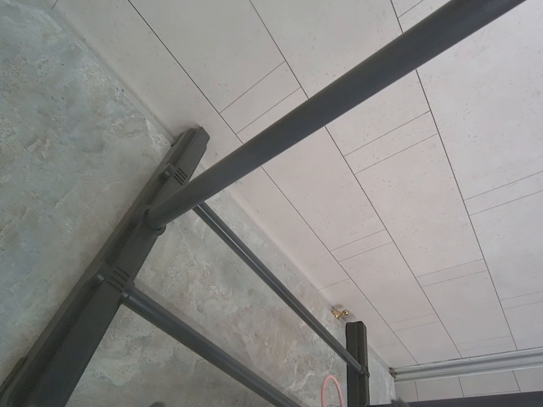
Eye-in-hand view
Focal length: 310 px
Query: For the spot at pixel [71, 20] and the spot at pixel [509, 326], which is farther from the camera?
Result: The spot at pixel [509, 326]
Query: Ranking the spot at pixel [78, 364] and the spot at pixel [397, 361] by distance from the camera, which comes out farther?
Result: The spot at pixel [397, 361]
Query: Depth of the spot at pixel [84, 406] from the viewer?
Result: 253 mm
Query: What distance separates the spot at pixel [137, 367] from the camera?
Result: 300 mm
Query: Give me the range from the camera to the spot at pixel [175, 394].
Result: 319 mm
